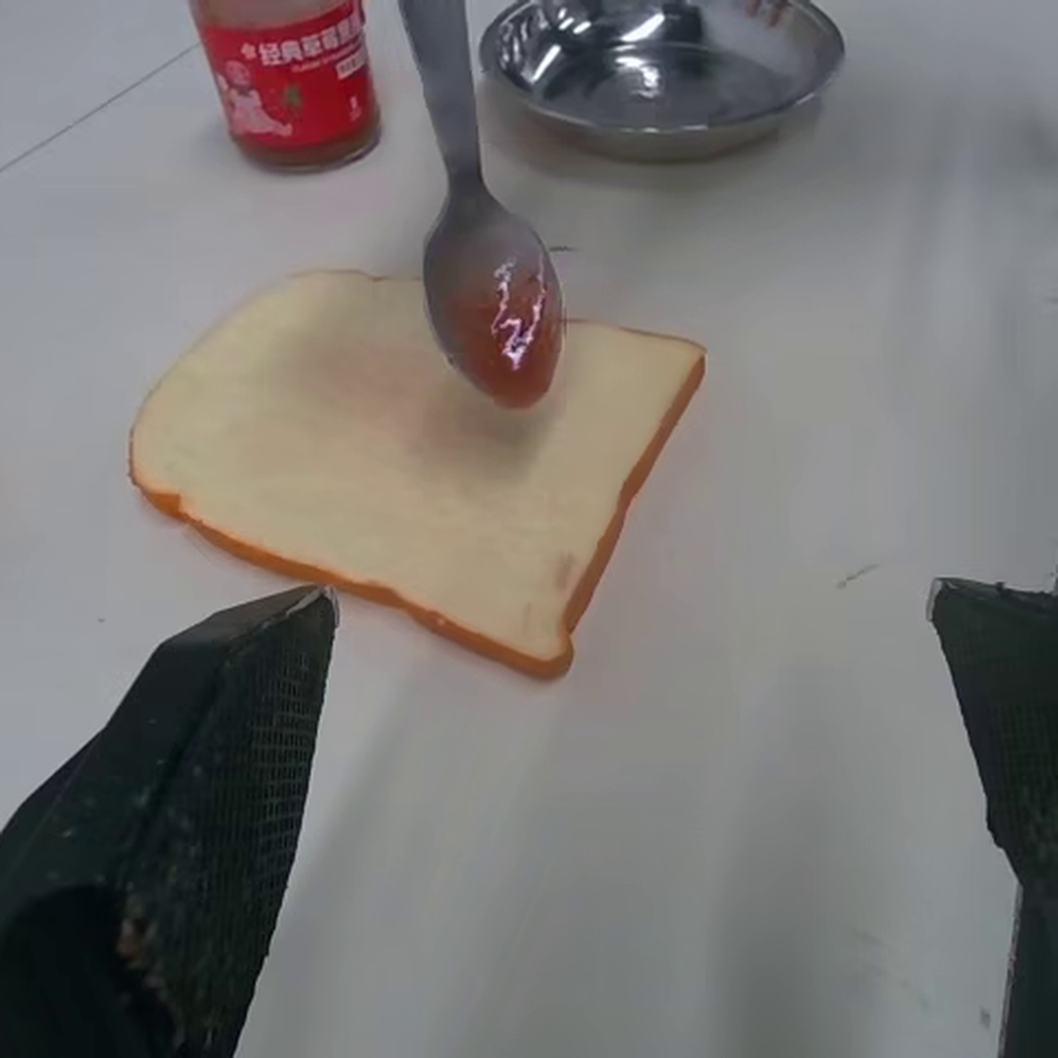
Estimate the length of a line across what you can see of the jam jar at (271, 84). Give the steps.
Real size: about 5.6 cm
Edge pixels: (214, 84), (373, 84)
Size in pixels = 373 - 214 = 159 px
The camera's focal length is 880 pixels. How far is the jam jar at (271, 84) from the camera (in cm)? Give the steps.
Distance from the camera = focal length * real size / size in pixels = 880 * 5.6 / 159 = 31.0 cm
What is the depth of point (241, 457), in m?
0.24
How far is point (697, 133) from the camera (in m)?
0.31
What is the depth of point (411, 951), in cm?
16.4
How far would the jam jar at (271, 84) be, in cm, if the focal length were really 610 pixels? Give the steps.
Distance from the camera = focal length * real size / size in pixels = 610 * 5.6 / 159 = 21.5 cm
